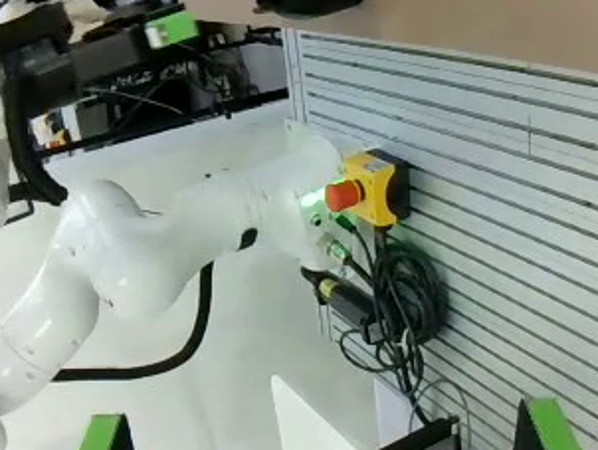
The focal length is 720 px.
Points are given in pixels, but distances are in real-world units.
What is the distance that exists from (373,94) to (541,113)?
0.995ft

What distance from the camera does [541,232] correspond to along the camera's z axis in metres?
0.735

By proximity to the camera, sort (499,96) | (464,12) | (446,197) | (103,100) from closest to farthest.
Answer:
1. (464,12)
2. (499,96)
3. (446,197)
4. (103,100)

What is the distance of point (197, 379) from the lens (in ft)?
5.622

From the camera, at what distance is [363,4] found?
2.153ft

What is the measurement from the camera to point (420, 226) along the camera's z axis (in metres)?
0.938

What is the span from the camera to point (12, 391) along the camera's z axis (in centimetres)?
85.1

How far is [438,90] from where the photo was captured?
2.675 feet

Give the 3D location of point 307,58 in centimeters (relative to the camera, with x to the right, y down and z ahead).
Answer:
(1.3, -25.1, 106.8)

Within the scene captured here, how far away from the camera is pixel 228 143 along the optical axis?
136.4 cm

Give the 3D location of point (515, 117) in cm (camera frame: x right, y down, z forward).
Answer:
(22.5, -11.1, 71.7)

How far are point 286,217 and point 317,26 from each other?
32.5 centimetres

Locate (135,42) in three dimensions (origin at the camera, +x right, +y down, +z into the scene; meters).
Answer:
(-0.134, -0.148, 0.564)

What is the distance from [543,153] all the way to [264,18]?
370mm

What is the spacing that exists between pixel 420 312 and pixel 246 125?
0.582 meters

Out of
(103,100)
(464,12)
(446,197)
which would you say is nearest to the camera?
(464,12)

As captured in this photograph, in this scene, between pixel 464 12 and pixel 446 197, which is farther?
pixel 446 197

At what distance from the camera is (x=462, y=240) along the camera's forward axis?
2.844ft

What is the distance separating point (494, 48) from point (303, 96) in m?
0.604

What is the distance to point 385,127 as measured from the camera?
93.8 centimetres

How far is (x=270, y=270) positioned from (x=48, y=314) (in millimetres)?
857

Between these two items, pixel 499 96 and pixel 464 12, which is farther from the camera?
pixel 499 96
